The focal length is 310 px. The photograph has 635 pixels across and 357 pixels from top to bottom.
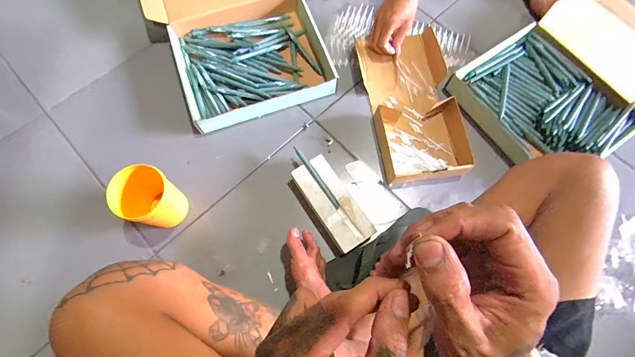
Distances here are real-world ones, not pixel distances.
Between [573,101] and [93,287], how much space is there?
82.5cm

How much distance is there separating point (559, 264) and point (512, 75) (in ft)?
1.317

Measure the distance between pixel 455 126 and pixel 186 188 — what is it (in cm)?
55.5

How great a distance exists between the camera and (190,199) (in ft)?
2.005

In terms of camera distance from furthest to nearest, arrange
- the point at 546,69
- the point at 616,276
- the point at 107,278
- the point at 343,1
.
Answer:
the point at 343,1 → the point at 546,69 → the point at 616,276 → the point at 107,278

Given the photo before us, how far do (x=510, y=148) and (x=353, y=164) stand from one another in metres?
0.321

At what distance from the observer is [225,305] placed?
1.190 feet

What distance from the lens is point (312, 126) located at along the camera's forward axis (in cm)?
65.1

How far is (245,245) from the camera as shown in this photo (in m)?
0.591

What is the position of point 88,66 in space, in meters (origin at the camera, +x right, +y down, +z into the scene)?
(-0.502, -0.246, 0.683)

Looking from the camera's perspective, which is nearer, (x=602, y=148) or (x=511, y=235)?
(x=511, y=235)

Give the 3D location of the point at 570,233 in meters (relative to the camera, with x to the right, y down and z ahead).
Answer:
(0.385, 0.083, 0.472)

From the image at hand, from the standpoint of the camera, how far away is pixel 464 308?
16.4cm

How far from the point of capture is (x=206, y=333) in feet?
1.095

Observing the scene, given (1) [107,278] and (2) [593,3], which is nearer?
(1) [107,278]

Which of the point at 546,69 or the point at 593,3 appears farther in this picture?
the point at 593,3

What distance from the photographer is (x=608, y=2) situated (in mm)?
742

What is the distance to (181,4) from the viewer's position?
671mm

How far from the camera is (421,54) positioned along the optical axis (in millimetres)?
680

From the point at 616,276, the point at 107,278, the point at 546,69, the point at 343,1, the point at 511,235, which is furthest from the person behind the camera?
the point at 343,1

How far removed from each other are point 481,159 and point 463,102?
12.6cm

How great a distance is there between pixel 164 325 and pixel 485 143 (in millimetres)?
642

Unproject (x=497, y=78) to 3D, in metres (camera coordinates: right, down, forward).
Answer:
(0.388, -0.216, 0.671)
